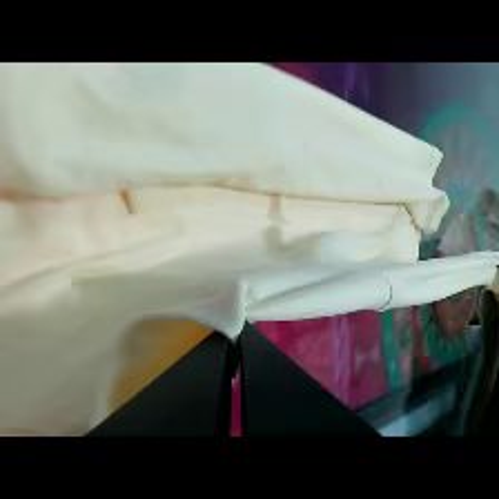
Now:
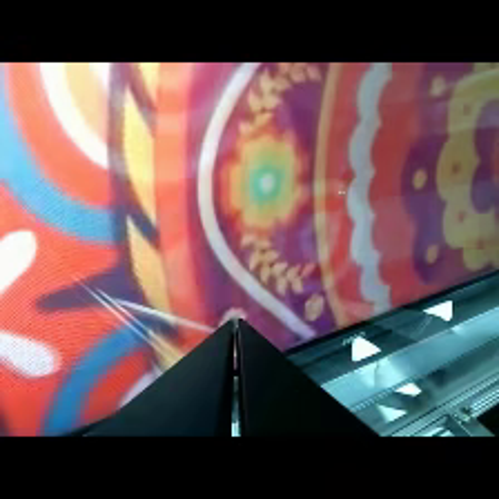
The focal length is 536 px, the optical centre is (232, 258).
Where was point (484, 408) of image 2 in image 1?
out of view
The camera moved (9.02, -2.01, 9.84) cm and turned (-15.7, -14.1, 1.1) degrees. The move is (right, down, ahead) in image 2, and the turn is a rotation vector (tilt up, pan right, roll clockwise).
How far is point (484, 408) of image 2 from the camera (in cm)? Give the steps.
Match in image 1: out of view, so can't triangulate
Estimated depth ≈ 58.2 cm
